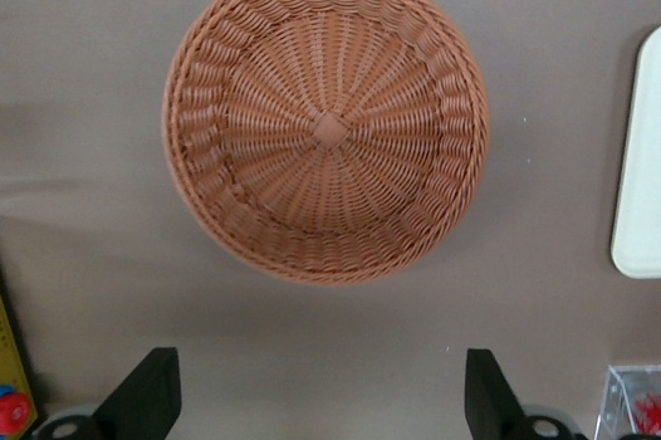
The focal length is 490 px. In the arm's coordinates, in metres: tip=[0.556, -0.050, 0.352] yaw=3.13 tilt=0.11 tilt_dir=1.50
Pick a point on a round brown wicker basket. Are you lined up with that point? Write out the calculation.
Round brown wicker basket: at (327, 106)
Going straight down, the gripper lands at: (350, 160)
Offset right in the image ~ -0.022 m
Offset up in the image ~ 0.054 m
Image right, in the arm's axes = (cos(yaw), sin(yaw)) = (cos(3.13), sin(3.13)) = (-1.000, 0.012)
Image up, in the arm's axes = (-sin(yaw), cos(yaw)) = (-0.012, -1.000)
Move = offset right * image right + offset up * image up = -0.022 * (-1.000, 0.012) + 0.054 * (-0.012, -1.000) = (0.021, -0.054) m
Goal = tip + move = (0.556, -0.050) + (0.021, -0.054) = (0.577, -0.104) m
Length of the move = sqrt(0.021**2 + (-0.054)**2) = 0.058 m
Lined up (within 0.02 m)? 0.058 >= 0.02, so no
